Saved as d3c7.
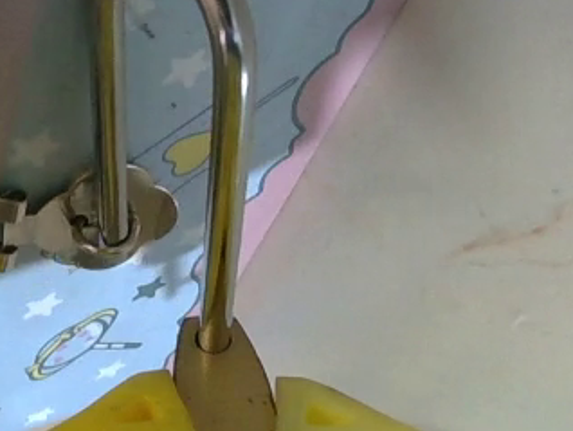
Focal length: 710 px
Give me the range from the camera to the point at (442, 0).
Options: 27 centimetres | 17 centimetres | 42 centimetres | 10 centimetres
10 centimetres
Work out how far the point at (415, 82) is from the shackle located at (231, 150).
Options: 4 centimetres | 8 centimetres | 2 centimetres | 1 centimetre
4 centimetres
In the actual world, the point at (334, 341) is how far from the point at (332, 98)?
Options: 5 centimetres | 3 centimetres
5 centimetres
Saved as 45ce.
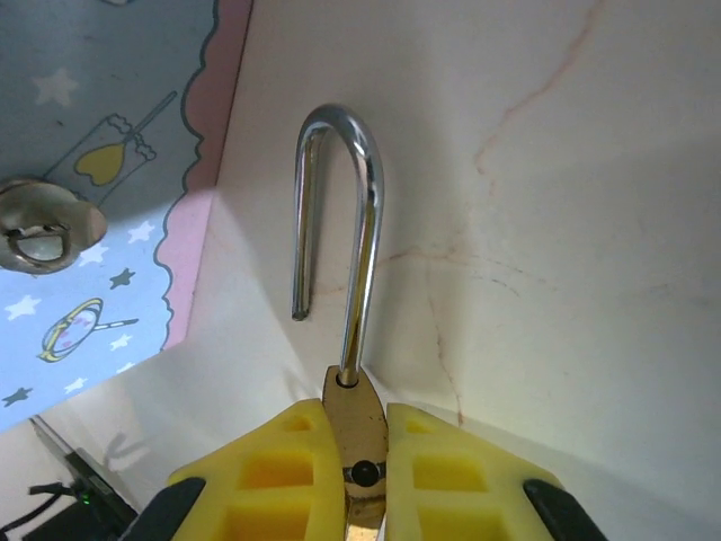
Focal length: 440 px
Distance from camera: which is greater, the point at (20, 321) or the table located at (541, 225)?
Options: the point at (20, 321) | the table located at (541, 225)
the point at (20, 321)
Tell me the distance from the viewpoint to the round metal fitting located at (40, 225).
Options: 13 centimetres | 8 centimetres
8 centimetres
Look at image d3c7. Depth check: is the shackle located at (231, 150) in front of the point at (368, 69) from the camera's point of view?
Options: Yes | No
Yes
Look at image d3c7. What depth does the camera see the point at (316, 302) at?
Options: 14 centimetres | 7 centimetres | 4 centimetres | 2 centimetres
14 centimetres
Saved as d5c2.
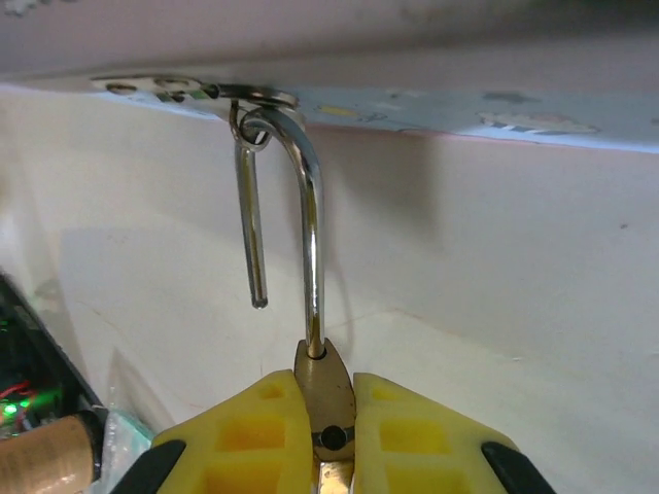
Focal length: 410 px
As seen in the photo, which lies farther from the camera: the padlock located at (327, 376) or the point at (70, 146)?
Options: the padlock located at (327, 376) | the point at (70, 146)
the point at (70, 146)
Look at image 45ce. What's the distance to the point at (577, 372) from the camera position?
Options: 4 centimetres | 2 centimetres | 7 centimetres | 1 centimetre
7 centimetres
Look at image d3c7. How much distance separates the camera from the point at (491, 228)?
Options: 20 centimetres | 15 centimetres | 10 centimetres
10 centimetres
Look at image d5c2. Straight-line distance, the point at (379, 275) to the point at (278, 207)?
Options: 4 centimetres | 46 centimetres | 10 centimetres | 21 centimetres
4 centimetres
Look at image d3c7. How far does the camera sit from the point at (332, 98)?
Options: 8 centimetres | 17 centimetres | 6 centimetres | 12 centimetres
12 centimetres
